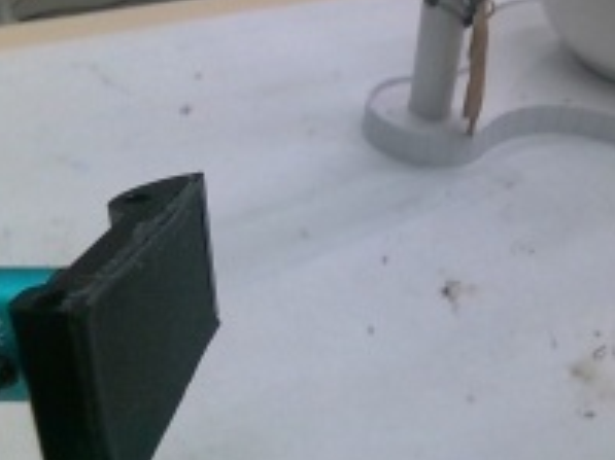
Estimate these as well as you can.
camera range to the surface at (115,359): 0.077m
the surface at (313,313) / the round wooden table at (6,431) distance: Can't see any round wooden table
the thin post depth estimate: 0.279m
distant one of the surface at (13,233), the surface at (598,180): The surface at (598,180)
